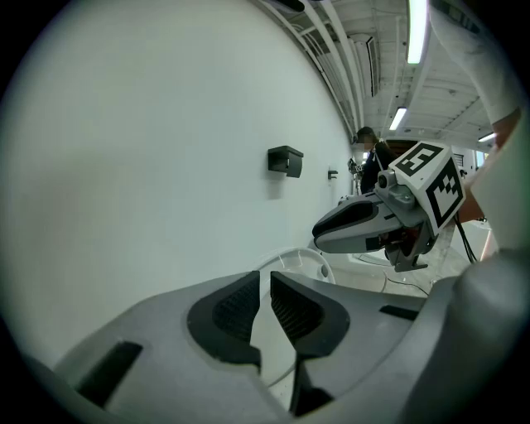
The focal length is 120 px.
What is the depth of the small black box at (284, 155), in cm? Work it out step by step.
Actual span ~ 11.5 cm
Endpoints: (283, 172), (286, 146)
Span in the image = sqrt((286 - 283)**2 + (172 - 146)**2) = 26 px
Depth = focal length * actual span / span in the image = 120 * 11.5 / 26 = 53.1 cm
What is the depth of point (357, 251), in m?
0.11
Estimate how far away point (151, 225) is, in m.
0.26
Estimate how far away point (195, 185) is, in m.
0.34
